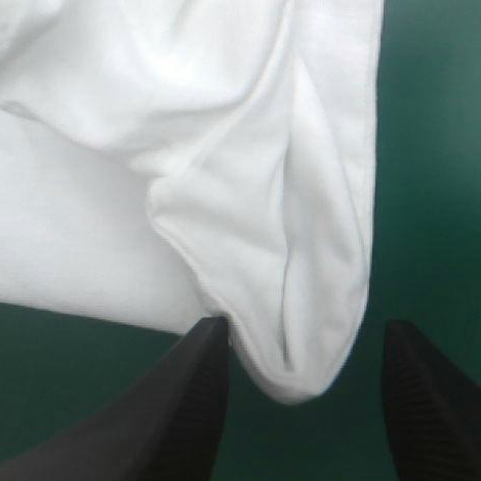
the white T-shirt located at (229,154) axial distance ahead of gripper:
0.012 meters.
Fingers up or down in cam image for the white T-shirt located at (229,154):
Up.
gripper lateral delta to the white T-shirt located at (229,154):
Left by 0.018 meters.
